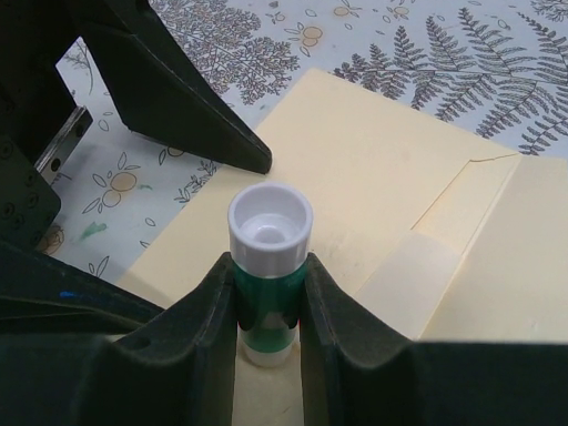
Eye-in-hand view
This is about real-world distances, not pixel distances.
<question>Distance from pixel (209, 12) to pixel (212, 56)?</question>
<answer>3.9 cm</answer>
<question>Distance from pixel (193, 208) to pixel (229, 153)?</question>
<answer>2.9 cm</answer>
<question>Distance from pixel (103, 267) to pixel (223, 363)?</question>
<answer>10.6 cm</answer>
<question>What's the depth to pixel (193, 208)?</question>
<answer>19.3 cm</answer>
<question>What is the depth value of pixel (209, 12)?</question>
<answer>26.0 cm</answer>
